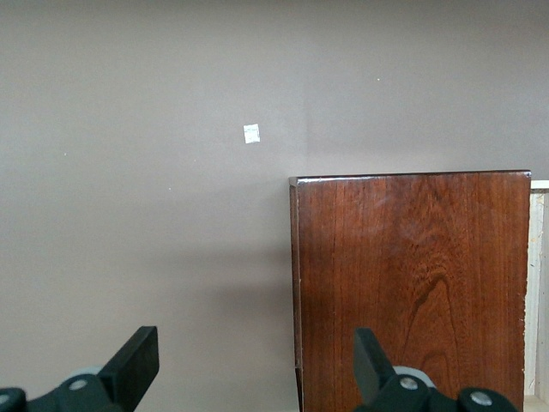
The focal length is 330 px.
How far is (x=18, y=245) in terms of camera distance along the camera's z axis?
0.57m

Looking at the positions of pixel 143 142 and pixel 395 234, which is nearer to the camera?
pixel 395 234

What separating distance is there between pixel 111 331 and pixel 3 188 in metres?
0.30

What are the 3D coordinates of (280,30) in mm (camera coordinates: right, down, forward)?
(5, -293, 540)

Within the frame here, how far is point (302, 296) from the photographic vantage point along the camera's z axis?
14.41 inches

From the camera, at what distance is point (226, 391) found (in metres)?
0.60

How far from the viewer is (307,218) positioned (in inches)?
14.09

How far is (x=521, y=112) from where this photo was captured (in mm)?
558

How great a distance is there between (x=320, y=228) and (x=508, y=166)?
41.7cm

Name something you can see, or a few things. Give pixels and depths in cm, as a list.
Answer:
- box [412,283]: 36.7 cm

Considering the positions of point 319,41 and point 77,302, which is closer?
point 319,41

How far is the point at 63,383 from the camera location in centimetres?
10.6

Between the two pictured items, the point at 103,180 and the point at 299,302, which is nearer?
the point at 299,302

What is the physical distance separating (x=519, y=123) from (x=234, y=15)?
510mm

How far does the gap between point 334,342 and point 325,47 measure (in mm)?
449

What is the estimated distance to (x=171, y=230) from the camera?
1.863ft

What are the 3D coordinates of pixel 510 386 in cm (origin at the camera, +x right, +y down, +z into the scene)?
(27.0, 20.4, 38.1)

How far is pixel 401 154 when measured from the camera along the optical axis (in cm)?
56.1
